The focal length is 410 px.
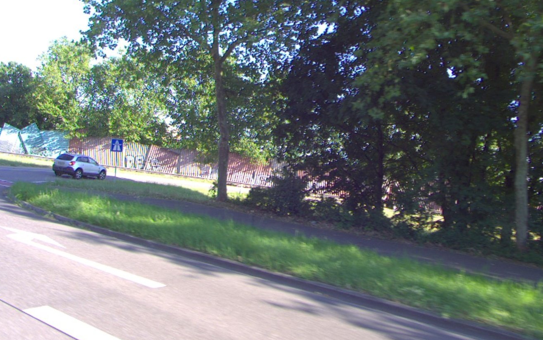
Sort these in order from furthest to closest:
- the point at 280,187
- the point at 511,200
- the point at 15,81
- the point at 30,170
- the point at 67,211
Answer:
the point at 15,81 → the point at 30,170 → the point at 280,187 → the point at 511,200 → the point at 67,211

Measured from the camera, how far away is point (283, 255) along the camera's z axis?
23.6 ft

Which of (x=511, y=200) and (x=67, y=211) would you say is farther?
(x=511, y=200)

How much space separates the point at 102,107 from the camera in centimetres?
6188

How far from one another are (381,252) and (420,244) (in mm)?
2672

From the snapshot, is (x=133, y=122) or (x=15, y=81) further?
(x=15, y=81)

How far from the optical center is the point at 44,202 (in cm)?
1127

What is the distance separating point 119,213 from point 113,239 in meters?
1.43

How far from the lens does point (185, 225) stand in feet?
29.7

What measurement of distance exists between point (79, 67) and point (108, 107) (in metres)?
7.37

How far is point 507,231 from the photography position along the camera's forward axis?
11.7m

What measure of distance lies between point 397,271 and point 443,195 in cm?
806

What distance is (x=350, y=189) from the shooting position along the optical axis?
20324 mm

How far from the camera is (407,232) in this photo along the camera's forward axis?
1469cm

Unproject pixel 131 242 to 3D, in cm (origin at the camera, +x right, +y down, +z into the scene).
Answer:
(-289, 143, 837)

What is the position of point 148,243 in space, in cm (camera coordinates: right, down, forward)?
(-247, 141, 816)

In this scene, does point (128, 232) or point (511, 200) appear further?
point (511, 200)

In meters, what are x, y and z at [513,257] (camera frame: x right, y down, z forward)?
(6.92, 2.39, 11.38)

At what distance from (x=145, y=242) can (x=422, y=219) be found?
32.4ft

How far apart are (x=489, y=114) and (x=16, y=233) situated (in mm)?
13329

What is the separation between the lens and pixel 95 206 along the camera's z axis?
1119 cm

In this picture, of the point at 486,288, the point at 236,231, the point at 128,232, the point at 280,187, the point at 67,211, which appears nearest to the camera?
the point at 486,288

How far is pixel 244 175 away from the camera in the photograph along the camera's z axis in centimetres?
5927
